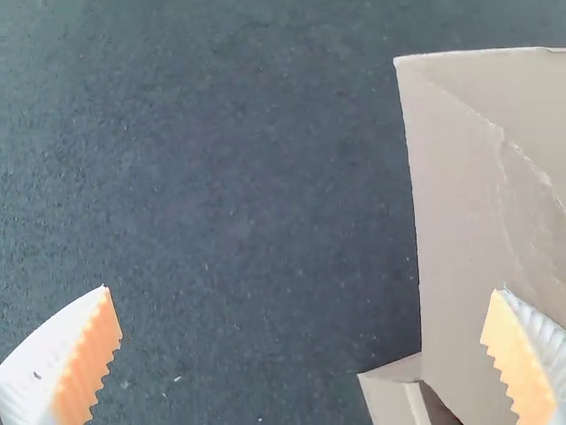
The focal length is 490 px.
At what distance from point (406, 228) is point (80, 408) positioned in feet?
0.780

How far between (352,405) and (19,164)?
0.265 meters

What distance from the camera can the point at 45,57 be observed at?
0.981ft

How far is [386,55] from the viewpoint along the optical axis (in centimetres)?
33.6

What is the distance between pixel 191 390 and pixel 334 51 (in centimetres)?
24.4

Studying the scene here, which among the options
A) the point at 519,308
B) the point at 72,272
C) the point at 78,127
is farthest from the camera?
the point at 78,127

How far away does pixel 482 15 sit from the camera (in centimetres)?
36.7

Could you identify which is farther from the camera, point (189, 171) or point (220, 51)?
point (220, 51)

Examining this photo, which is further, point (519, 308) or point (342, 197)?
point (342, 197)

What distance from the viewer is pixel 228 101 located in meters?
0.307

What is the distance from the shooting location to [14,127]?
28.1 cm

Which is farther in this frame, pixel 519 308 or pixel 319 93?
pixel 319 93

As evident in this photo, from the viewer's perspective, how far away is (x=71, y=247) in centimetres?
26.6

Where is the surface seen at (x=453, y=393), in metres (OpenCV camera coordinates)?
(0.058, 0.068, 0.174)

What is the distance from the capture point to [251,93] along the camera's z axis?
0.311 metres

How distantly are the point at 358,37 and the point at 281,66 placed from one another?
0.214 ft

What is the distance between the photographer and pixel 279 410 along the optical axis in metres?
0.259

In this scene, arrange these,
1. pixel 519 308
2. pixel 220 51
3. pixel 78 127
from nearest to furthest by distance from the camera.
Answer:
pixel 519 308
pixel 78 127
pixel 220 51

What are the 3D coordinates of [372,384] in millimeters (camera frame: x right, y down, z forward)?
(36, 86, 242)

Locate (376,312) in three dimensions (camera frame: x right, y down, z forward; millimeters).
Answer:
(42, 54, 282)

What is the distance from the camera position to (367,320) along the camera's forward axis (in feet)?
0.919

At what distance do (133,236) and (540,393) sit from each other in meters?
0.242

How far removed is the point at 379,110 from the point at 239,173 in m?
0.105
